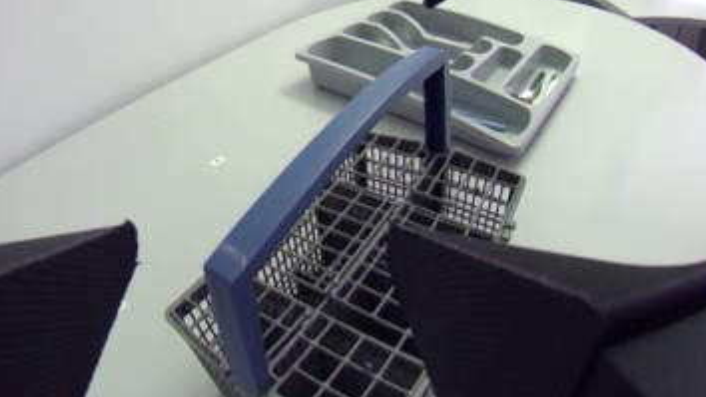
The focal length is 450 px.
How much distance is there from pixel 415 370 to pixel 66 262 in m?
0.194

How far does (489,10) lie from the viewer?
86.5cm

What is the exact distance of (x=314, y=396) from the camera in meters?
0.220

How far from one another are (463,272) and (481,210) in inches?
9.47

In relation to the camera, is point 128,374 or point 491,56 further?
point 491,56

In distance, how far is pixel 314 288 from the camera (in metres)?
0.258

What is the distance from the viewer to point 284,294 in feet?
0.843

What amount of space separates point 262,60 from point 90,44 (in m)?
0.301

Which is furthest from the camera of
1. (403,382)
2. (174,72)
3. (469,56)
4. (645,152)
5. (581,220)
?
(174,72)

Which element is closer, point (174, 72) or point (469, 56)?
point (469, 56)

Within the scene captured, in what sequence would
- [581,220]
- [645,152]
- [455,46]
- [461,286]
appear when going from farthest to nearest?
1. [455,46]
2. [645,152]
3. [581,220]
4. [461,286]

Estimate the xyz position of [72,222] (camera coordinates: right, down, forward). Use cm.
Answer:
(-33.5, 4.1, 47.4)

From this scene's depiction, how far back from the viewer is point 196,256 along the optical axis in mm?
438

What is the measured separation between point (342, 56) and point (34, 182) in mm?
509

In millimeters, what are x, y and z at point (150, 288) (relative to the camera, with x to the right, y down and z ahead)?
(-192, 94, 406)

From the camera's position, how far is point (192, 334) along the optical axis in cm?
24.4

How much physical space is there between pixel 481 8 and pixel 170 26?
63.4 cm

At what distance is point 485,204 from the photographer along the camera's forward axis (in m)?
0.313

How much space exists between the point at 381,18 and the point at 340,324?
63.6 centimetres

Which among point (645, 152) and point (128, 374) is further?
point (645, 152)

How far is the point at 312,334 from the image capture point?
0.778ft

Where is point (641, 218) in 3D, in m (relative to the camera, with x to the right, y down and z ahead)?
(0.319, 0.037, 0.426)

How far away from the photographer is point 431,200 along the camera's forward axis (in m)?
0.308
